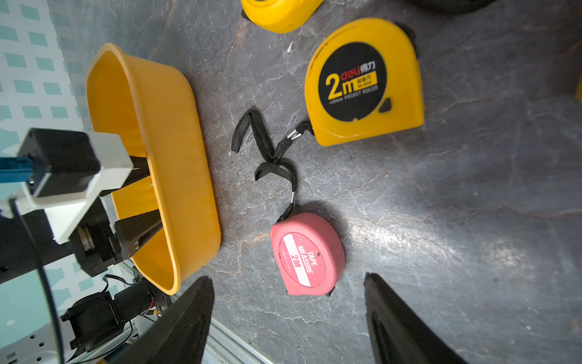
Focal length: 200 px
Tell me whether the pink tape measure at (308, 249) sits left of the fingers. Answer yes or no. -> No.
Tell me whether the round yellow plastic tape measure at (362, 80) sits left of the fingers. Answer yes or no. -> No.
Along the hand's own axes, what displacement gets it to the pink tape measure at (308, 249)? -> Right: 0.015 metres, then down: 0.027 metres, then forward: 0.052 metres.
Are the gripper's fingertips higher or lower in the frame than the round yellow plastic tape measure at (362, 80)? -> Lower.
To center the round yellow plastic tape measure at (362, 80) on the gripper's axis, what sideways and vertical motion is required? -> Right: 0.037 metres, then up: 0.082 metres.
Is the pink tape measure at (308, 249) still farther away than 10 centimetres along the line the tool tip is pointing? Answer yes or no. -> No.
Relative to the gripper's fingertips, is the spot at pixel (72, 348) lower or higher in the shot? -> Lower.
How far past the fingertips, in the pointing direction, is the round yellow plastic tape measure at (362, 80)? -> 0.049 metres.
